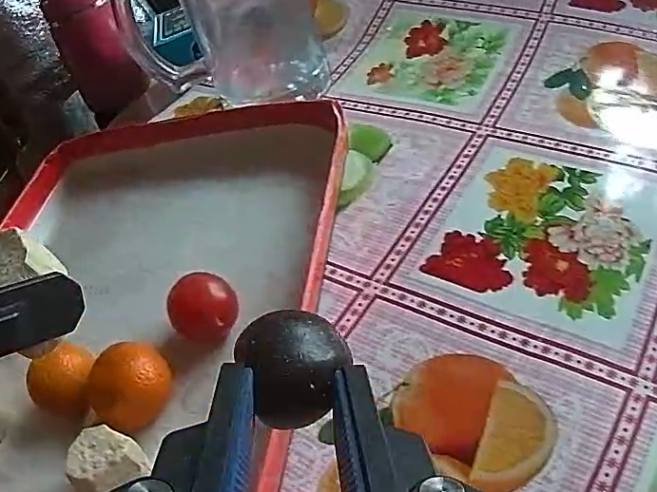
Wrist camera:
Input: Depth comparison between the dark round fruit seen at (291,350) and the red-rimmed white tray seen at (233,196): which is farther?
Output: The red-rimmed white tray is more distant.
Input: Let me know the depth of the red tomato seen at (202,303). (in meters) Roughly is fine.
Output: 0.25 m.
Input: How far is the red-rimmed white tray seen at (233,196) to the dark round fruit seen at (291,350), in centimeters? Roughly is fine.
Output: Roughly 21 cm in a straight line.
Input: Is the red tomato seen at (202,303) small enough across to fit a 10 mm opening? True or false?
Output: False.
